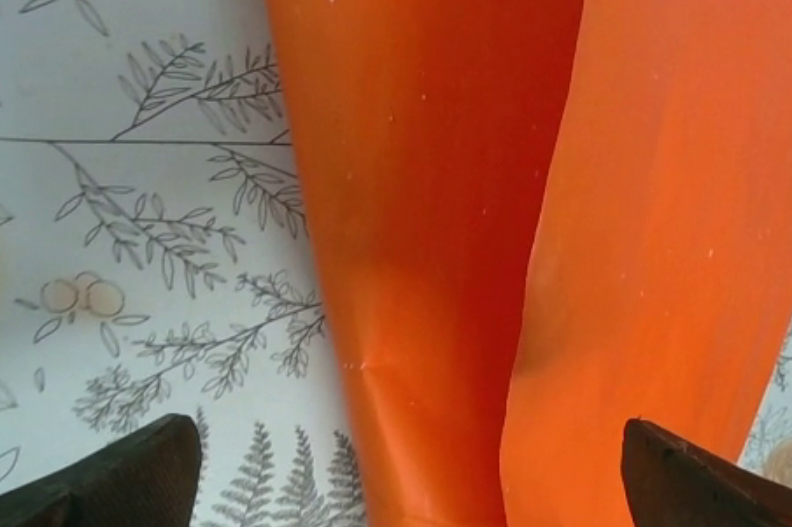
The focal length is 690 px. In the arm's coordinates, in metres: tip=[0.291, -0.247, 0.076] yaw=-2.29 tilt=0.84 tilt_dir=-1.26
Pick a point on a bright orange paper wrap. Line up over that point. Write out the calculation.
Bright orange paper wrap: at (717, 41)
Where the gripper would land: (301, 375)
Offset right in the picture ≈ 0.109 m
Offset up in the picture ≈ 0.096 m
Picture right, in the arm's axes = (cos(yaw), sin(yaw)) = (cos(-2.29), sin(-2.29)) = (-0.659, -0.752)
Picture up, in the arm's axes = (-sin(yaw), cos(yaw)) = (0.752, -0.659)
Move = offset right * picture right + offset up * picture up = 0.109 * (-0.659, -0.752) + 0.096 * (0.752, -0.659) = (0.000, -0.145) m
New position = tip + move = (0.291, -0.247) + (0.000, -0.145) = (0.291, -0.392) m
Distance to move = sqrt(0.000^2 + (-0.145)^2) = 0.145 m
Already lined up (within 0.02 m)? 0.145 >= 0.02, so no
